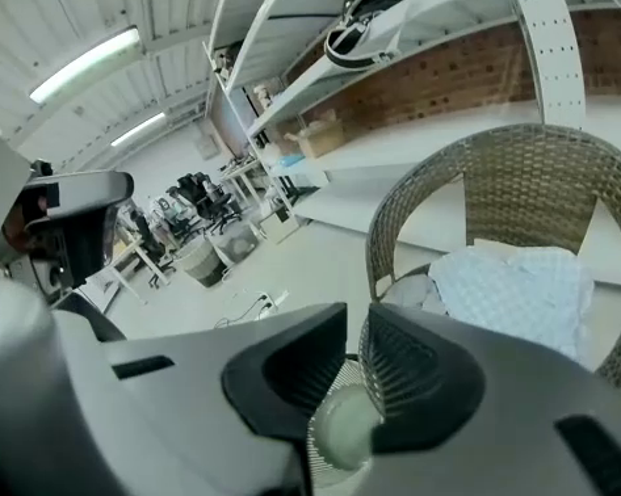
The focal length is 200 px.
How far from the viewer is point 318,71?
22.72 inches

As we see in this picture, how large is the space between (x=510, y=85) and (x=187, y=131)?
6364mm

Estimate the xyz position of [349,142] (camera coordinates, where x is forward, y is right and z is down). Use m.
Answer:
(1.185, 0.248, -0.712)

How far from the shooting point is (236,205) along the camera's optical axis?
373.2 centimetres

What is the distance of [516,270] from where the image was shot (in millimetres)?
247

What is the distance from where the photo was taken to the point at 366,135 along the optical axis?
111.4cm

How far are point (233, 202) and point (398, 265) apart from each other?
3.447 meters

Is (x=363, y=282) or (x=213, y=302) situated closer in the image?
(x=363, y=282)

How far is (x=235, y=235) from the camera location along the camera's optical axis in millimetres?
2060

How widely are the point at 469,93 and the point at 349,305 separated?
50.90 inches

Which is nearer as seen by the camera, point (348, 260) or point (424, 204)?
point (424, 204)

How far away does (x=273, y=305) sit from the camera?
4.125 ft

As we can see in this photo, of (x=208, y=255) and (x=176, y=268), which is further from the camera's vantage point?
(x=176, y=268)

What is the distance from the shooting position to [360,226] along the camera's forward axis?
3.818 feet

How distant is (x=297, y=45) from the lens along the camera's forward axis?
999mm

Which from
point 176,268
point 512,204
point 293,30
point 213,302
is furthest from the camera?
point 176,268

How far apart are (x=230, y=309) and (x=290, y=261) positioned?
0.580m

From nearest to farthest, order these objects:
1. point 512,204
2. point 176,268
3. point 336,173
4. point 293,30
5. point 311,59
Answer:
point 512,204 < point 293,30 < point 311,59 < point 336,173 < point 176,268

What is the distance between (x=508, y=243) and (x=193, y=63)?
14.925 ft

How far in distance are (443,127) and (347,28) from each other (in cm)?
55.4

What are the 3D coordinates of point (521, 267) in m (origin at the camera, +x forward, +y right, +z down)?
(0.244, 0.386, 0.059)

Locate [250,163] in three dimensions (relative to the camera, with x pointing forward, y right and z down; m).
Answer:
(2.774, -0.940, -1.217)

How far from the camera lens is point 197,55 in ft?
7.313
